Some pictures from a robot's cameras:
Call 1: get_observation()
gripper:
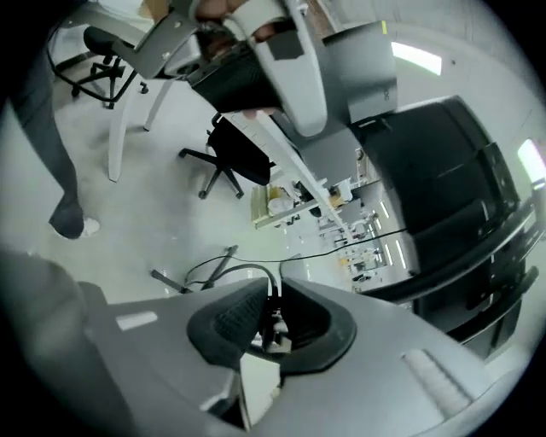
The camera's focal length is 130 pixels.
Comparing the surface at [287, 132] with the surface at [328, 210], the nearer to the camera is the surface at [287, 132].
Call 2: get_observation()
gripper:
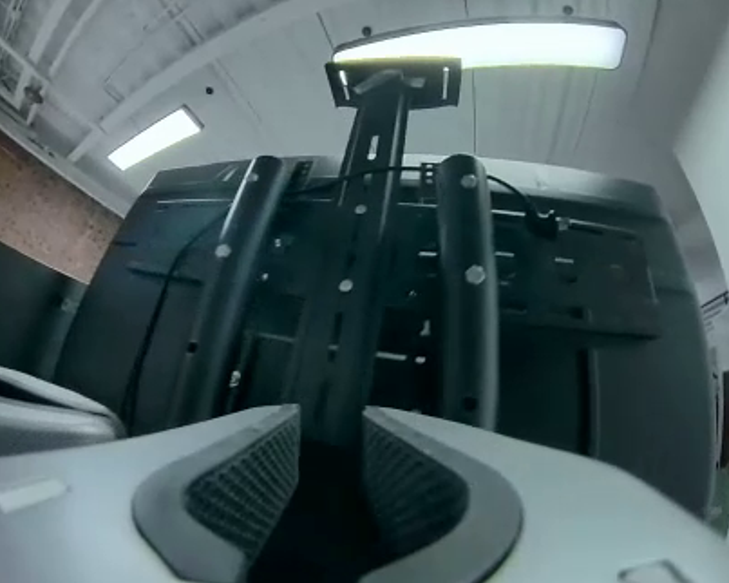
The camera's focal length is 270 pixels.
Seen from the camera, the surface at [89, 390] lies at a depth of 317 mm.
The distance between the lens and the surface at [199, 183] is 493 mm.
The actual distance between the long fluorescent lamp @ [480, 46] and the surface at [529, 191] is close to 864 mm.
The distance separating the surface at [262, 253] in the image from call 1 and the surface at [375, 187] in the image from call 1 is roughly 1279 mm.
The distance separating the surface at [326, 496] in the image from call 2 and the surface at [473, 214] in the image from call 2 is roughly 285 mm.
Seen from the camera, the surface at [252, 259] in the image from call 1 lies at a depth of 1126 mm.
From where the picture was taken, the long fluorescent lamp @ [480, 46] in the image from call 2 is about 775 mm away.
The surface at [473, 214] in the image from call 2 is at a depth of 215 mm.
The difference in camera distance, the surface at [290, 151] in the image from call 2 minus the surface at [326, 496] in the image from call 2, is 1701 mm.
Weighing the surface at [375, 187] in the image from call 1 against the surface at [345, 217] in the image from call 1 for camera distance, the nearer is the surface at [375, 187] in the image from call 1.
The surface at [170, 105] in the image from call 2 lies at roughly 1501 mm from the camera.
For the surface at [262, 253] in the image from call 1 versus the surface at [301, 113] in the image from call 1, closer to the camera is the surface at [301, 113] in the image from call 1.
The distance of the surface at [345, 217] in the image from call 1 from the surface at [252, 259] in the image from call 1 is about 1103 mm.
